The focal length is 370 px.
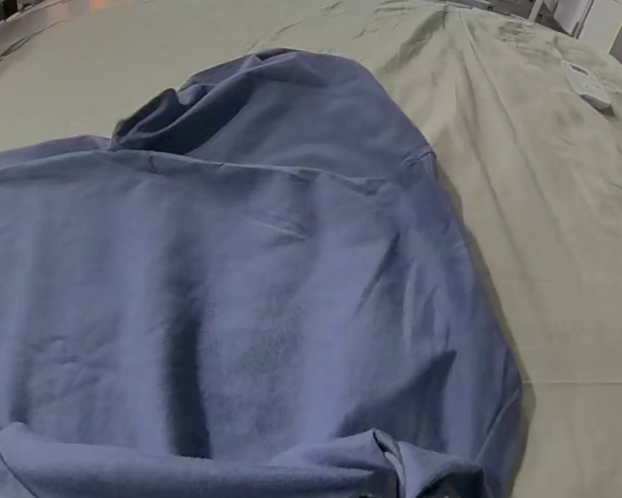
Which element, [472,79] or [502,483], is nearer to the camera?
[502,483]

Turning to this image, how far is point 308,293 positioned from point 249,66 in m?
0.214

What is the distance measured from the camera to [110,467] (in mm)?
111

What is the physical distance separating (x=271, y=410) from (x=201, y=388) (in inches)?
1.23

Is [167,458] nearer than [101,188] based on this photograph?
Yes

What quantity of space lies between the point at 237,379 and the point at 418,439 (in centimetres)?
7.7

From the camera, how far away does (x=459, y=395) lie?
130 millimetres

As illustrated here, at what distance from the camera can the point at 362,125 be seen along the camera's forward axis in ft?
0.812

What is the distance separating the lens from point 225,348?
158 mm

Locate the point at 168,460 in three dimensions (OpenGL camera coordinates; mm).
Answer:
(-55, -70, -113)

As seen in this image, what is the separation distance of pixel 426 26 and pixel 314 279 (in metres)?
0.485

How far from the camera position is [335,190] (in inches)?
8.39

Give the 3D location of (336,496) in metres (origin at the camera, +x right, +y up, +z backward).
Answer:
(0.004, -0.080, -0.105)

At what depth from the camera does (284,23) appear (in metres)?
0.464

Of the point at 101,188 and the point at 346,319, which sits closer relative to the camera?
the point at 346,319

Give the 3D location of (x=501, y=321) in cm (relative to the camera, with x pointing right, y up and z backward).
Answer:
(9.3, -3.5, -16.5)

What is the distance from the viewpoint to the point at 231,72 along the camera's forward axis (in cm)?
29.4

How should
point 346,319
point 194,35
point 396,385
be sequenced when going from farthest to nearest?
point 194,35 → point 346,319 → point 396,385

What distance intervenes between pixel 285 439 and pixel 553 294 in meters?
0.159

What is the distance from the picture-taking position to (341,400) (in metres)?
0.132

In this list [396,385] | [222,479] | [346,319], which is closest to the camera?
[222,479]

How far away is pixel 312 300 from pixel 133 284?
92 millimetres

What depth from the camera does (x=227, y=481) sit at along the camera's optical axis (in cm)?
10.9
